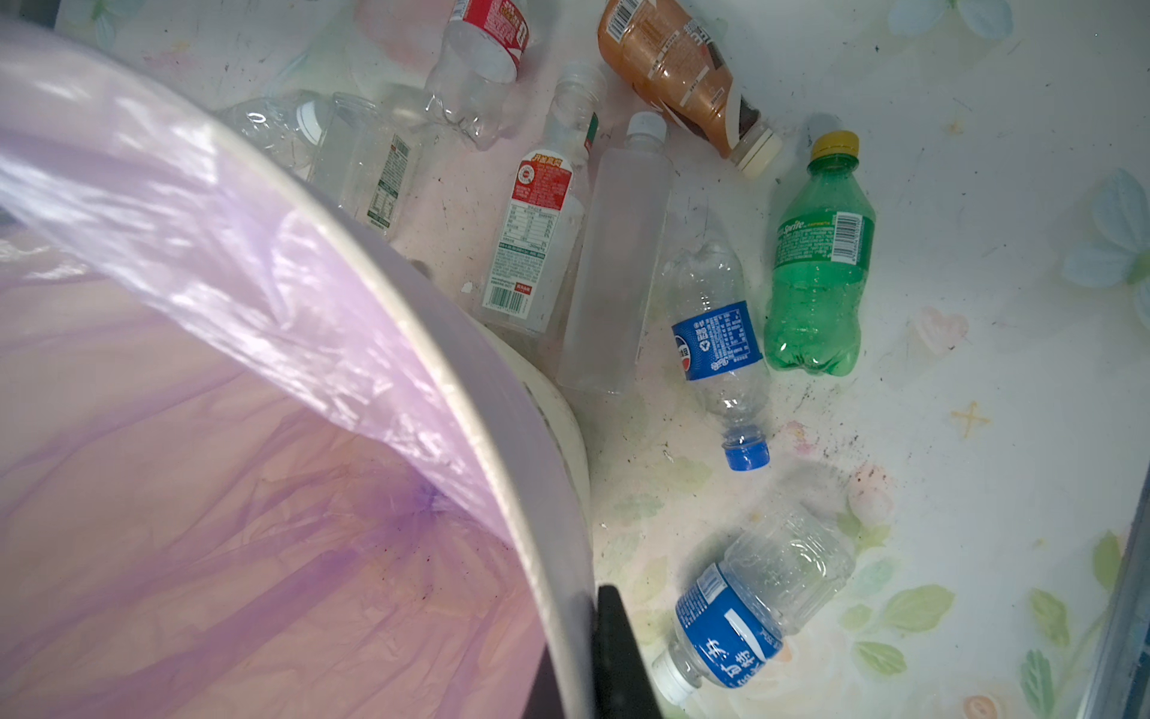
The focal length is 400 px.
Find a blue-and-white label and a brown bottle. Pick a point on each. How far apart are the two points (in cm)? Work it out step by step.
Blue-and-white label: at (716, 343), depth ≈ 28.2 cm
Brown bottle: at (656, 46), depth ≈ 29.0 cm
Offset in the image plane ≈ 20.4 cm
Depth offset = 29.0 − 28.2 = 0.8 cm
Straight-line distance = √(offset in the image plane² + depth offset²) = √(20.4² + 0.8²) = 20.4 cm
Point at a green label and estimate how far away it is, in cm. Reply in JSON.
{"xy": [828, 235], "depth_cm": 27.3}
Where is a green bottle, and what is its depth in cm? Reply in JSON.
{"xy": [812, 333], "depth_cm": 28.4}
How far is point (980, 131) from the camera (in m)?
0.317
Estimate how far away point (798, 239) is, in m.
0.284
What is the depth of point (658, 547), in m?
0.346
